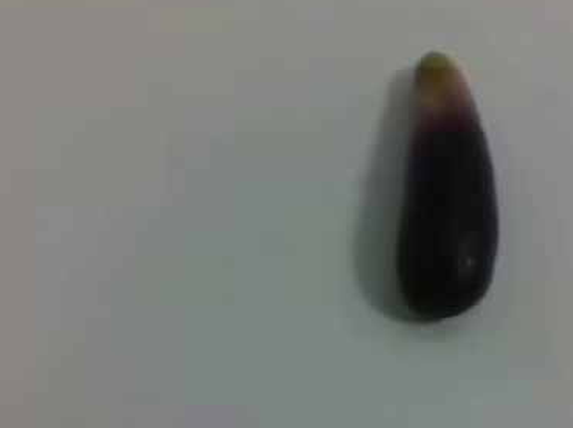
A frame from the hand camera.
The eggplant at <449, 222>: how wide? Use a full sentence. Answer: Measured across, the eggplant at <449, 222> comes to 1.5 inches.
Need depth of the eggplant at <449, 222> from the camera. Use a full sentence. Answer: The eggplant at <449, 222> is at a depth of 15.6 inches.
